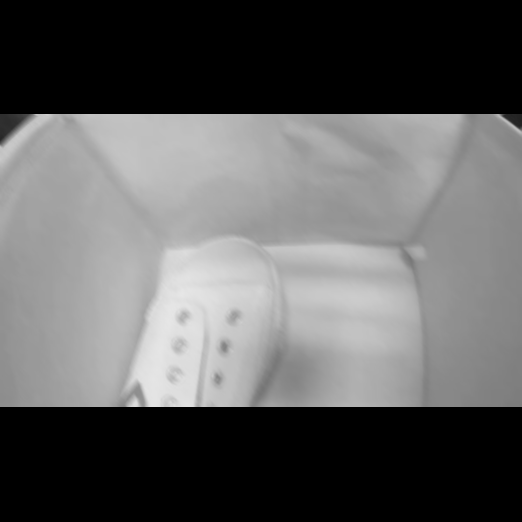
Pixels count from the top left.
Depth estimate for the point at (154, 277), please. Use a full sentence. The range from the camera to the point at (154, 277) is 19.9cm.
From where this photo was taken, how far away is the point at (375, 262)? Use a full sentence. In this image, the depth of the point at (375, 262) is roughly 21.0cm.
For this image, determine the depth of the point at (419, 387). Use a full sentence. The camera is separated from the point at (419, 387) by 15.3cm.
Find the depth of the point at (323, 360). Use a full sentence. Relative to the camera, the point at (323, 360) sits at a depth of 16.8cm.
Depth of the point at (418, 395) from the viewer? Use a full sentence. The point at (418, 395) lies at roughly 15.0cm from the camera.
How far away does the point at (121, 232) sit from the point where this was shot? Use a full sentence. From the viewpoint of this photo, the point at (121, 232) is 16.3cm away.
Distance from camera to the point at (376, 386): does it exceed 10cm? Yes
